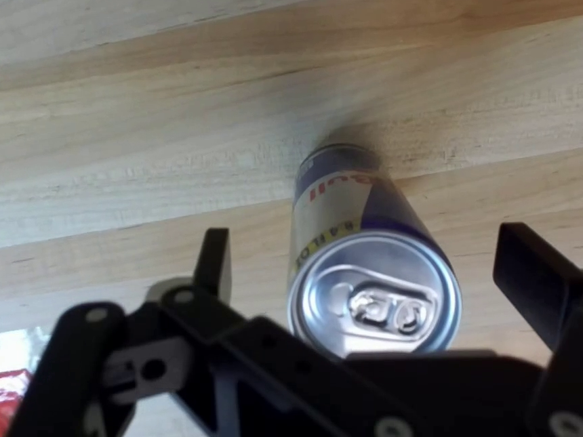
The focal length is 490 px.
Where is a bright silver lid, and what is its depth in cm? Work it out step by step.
Position in the image: (375, 295)
Edges: (288, 299), (457, 287)
Apparent size = sqrt((457 - 288)**2 + (299 - 287)**2) = 169 px
Actual size ~ 5.0 cm
Depth = focal length * actual size / apparent size = 490 * 5.0 / 169 = 14.5 cm
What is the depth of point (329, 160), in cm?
23.4
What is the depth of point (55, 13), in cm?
26.1
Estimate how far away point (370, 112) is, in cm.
26.5
